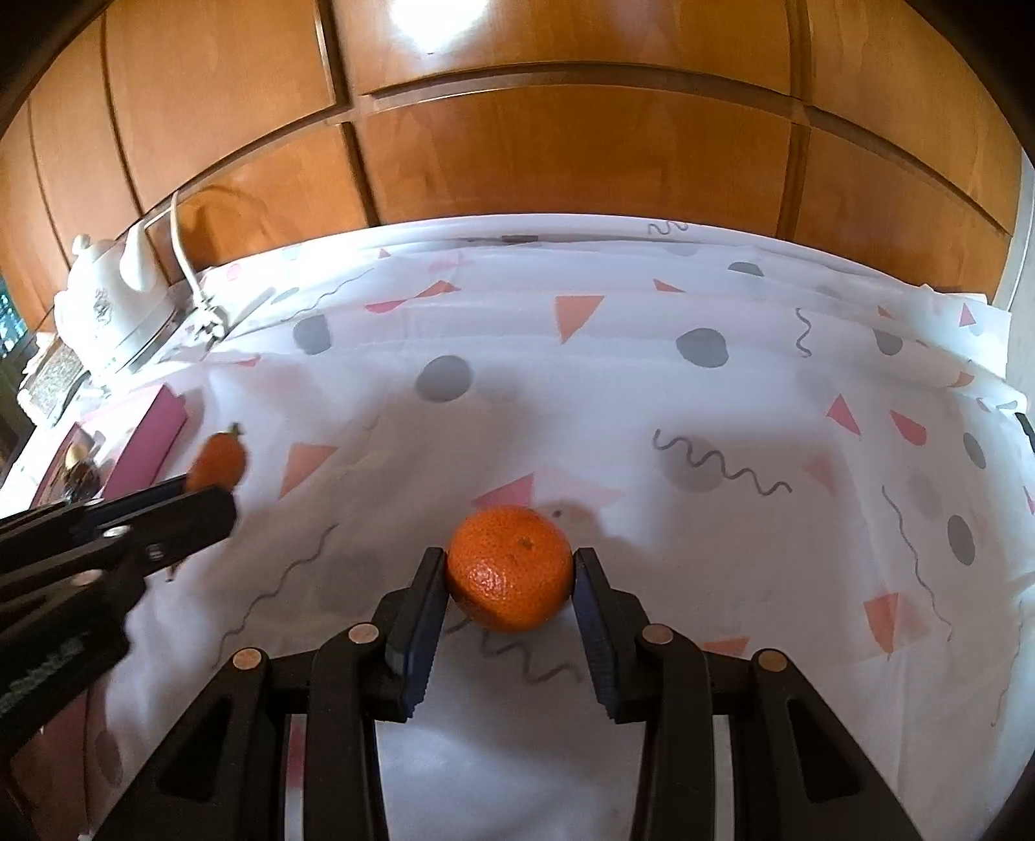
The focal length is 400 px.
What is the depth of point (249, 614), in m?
0.125
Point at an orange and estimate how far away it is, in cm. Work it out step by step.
Pixel: (508, 561)
Edges: (446, 568), (572, 568)
Size in the image = 572 - 446 = 126 px
Physical size ~ 3.6 cm
Depth = focal length * physical size / size in the image = 400 * 3.6 / 126 = 11.4 cm
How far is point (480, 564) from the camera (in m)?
0.105
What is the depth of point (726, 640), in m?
0.107
